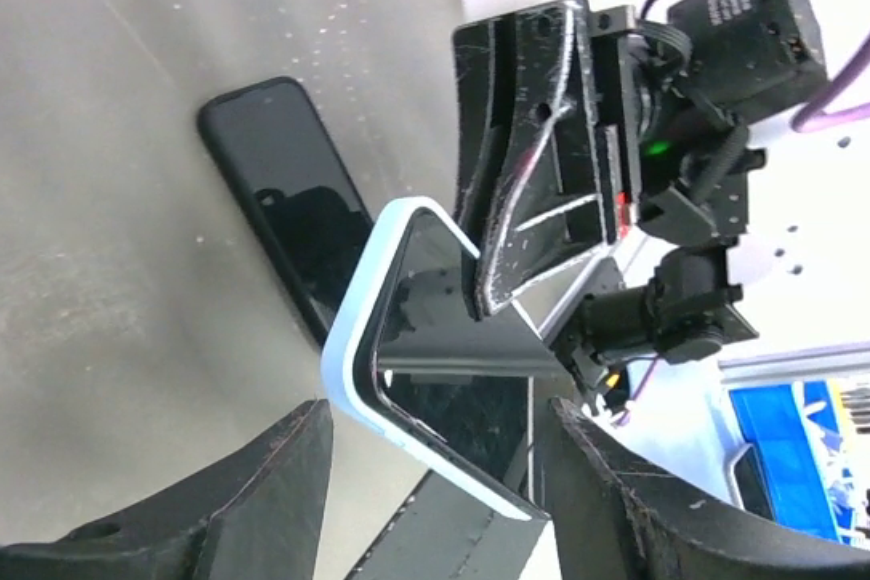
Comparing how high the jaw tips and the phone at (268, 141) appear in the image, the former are lower.
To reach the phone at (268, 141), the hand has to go left.
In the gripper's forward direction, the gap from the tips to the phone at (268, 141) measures 8.3in.
